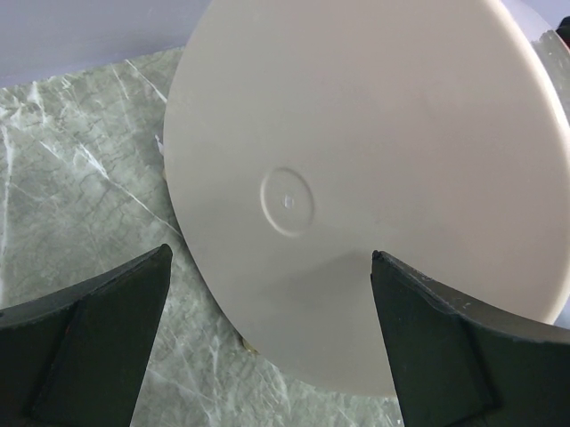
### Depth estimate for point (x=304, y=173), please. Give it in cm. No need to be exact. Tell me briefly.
The depth of point (x=304, y=173) is 17 cm.

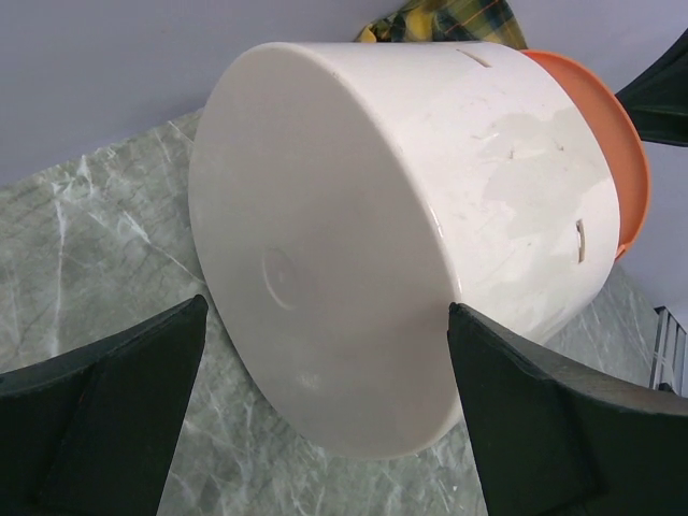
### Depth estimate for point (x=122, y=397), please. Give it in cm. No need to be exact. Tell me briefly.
The depth of point (x=122, y=397) is 9 cm.

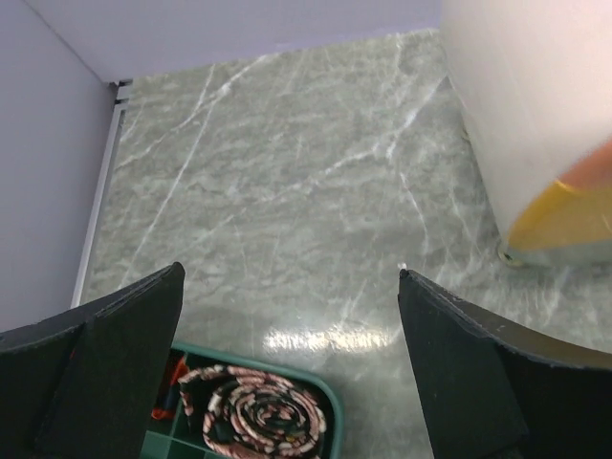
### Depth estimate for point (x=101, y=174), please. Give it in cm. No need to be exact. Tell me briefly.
The depth of point (x=101, y=174) is 47 cm.

